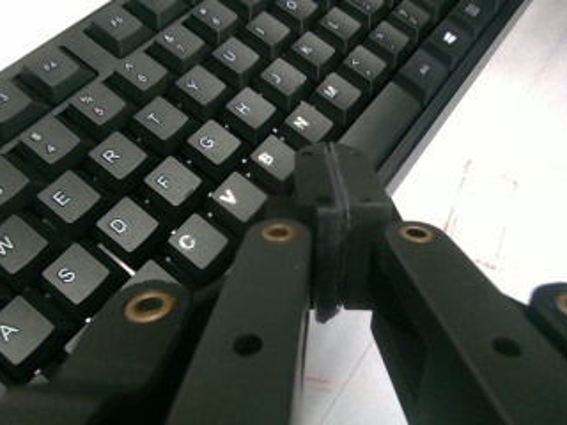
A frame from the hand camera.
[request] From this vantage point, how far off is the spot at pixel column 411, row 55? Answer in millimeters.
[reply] 162 mm
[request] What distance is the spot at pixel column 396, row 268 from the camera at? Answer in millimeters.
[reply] 72 mm
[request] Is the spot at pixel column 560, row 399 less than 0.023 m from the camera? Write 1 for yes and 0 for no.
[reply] 0
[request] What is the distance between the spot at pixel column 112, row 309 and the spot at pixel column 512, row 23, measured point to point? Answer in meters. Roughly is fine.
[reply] 0.23 m
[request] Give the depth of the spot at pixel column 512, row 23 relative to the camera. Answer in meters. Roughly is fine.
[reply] 0.19 m
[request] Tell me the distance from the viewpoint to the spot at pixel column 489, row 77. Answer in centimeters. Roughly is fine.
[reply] 18 cm
